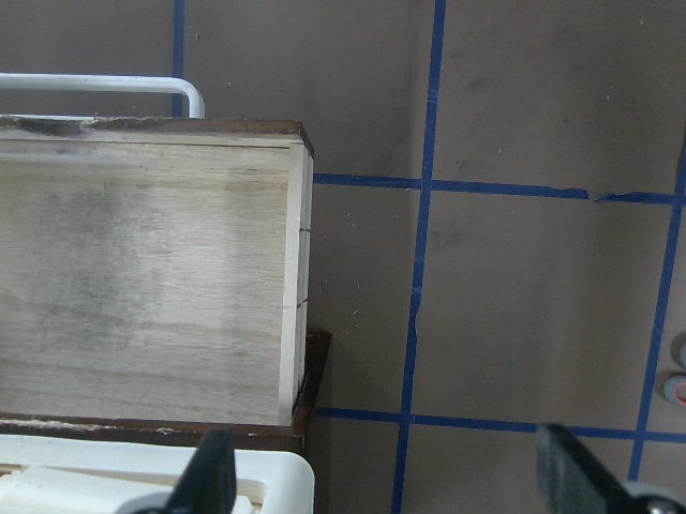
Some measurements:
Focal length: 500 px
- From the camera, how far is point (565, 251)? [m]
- around 0.482 m
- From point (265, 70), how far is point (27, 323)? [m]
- around 0.298 m
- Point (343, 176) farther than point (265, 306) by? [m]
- around 0.106 m
